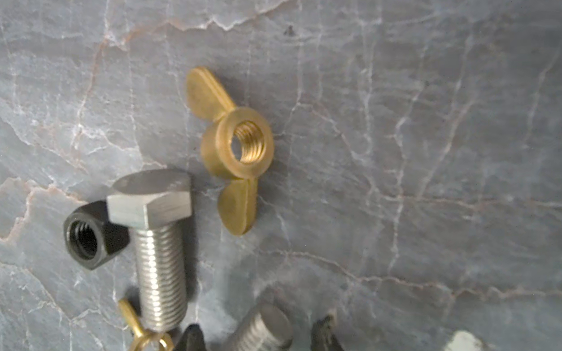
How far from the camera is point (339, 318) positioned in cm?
9.8

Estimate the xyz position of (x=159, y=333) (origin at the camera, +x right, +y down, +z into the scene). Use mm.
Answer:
(-45, 55, 110)

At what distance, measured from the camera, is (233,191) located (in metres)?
0.090

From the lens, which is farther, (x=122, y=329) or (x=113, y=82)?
(x=122, y=329)

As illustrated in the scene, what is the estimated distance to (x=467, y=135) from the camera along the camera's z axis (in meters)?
0.080

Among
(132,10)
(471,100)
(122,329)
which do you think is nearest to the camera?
(471,100)

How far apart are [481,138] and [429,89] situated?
0.054 ft

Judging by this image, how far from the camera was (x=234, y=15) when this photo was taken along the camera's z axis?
0.090m

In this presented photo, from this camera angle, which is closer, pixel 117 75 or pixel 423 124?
pixel 423 124

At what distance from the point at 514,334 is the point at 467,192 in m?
0.037

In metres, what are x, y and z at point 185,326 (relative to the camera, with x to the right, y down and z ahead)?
(-0.037, 0.054, 0.115)

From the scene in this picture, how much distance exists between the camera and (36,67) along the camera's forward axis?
11.5 centimetres

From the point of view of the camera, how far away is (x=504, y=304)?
0.277 feet

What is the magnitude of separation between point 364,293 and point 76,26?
0.133m

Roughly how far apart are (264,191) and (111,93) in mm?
67

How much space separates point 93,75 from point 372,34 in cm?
9.8

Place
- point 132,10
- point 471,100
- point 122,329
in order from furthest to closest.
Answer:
1. point 122,329
2. point 132,10
3. point 471,100

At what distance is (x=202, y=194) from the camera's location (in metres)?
0.104

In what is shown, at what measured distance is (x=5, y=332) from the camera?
15.2cm

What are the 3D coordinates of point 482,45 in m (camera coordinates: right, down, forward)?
(0.047, -0.029, 0.076)

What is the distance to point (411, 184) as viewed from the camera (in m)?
0.085

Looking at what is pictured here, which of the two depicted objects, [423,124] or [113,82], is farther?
[113,82]

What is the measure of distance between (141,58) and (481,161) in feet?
0.347
